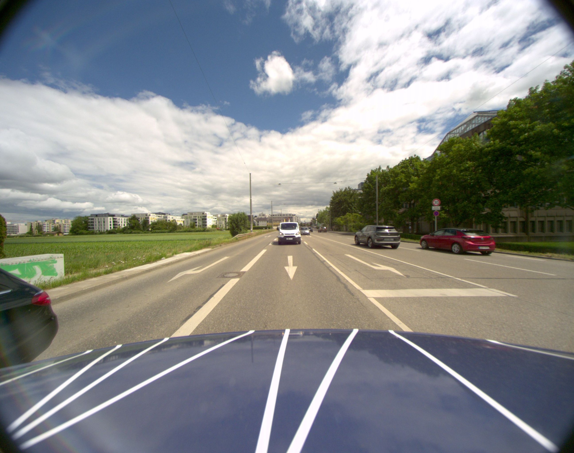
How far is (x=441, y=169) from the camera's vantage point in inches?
908

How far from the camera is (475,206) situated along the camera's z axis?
1885cm

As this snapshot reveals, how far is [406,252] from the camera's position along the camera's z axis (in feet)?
39.4

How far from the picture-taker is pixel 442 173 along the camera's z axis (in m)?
21.4

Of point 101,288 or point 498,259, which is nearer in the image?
point 101,288

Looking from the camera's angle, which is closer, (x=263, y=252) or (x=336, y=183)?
(x=263, y=252)

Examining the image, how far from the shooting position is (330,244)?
17.9 metres

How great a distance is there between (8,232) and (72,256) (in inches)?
182

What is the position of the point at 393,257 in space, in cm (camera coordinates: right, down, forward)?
(548, 148, 1047)

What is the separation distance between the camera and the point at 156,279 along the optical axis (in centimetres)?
665

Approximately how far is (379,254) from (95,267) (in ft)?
59.3

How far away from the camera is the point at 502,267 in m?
7.90

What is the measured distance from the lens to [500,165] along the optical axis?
72.4 feet

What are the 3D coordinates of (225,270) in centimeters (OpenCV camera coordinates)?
(-241, 163, 783)

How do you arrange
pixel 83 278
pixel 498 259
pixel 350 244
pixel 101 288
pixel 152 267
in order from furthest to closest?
pixel 350 244, pixel 498 259, pixel 152 267, pixel 83 278, pixel 101 288

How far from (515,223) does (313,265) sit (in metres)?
37.1

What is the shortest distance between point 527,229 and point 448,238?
29.6 m

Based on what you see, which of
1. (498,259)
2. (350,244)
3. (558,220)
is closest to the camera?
(498,259)

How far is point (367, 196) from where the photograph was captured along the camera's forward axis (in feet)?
123

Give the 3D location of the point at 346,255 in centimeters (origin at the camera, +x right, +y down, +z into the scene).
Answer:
(326, 148, 1130)

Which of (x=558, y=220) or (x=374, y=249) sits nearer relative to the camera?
(x=374, y=249)

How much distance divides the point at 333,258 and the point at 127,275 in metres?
8.52

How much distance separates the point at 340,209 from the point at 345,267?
195 ft
